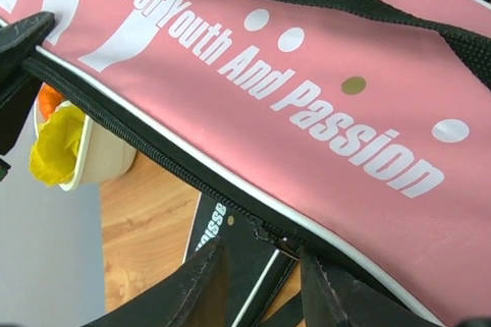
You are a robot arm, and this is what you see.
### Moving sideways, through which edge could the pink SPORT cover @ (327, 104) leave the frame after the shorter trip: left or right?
Right

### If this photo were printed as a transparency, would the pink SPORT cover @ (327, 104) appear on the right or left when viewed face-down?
Left

